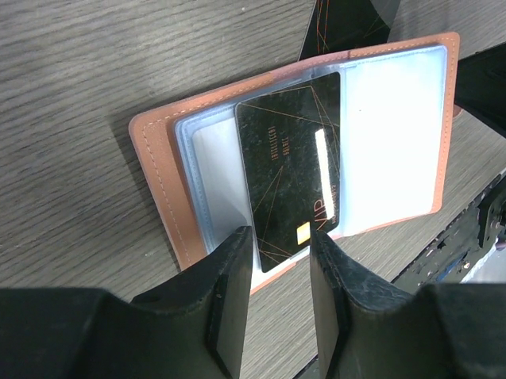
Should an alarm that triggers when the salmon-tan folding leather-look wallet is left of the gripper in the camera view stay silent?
yes

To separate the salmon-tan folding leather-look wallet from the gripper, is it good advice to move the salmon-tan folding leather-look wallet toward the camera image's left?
no

